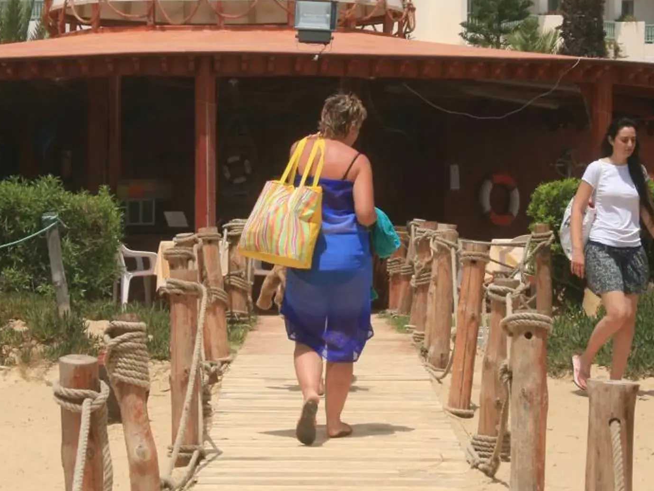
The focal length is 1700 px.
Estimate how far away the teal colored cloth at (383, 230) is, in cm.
849.2
